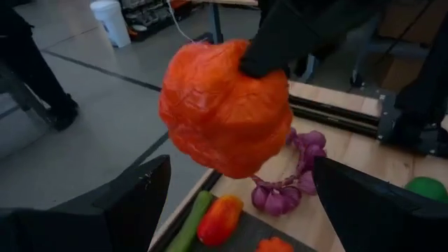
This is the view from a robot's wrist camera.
**whats closer to the camera the orange at (x=224, y=105) or the surface at (x=36, y=167)
Tell me briefly.**
Going with the orange at (x=224, y=105).

**What depth does the camera see the surface at (x=53, y=134) at, in cm? Tell me briefly.**
218.3 cm from the camera.

**whether the surface at (x=310, y=12) is farther from the viewer than the surface at (x=220, y=235)
Yes or no?**
no

